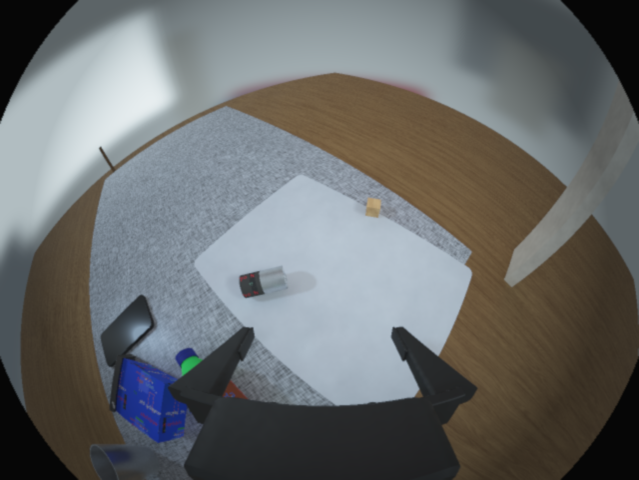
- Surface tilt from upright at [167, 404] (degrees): 1
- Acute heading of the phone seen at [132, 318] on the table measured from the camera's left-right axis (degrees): 45
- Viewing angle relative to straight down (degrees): 35
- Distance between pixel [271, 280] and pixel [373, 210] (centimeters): 20.1
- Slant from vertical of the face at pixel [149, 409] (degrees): 90
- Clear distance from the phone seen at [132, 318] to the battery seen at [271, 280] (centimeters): 17.9
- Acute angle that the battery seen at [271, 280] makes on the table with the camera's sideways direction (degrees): 15
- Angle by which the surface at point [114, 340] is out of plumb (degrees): 90
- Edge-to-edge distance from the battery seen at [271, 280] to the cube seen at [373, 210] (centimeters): 16.7
